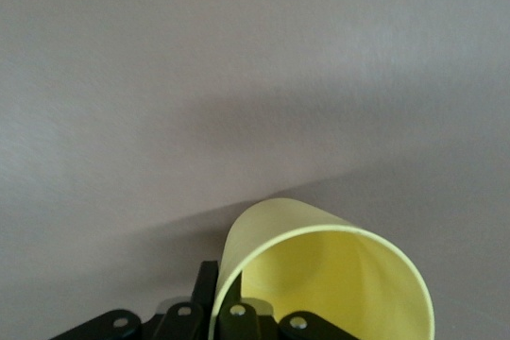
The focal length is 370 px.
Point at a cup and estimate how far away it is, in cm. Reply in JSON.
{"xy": [334, 280], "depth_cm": 19.8}
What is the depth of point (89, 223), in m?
0.194
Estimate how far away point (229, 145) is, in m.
0.199
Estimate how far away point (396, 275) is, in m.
0.153
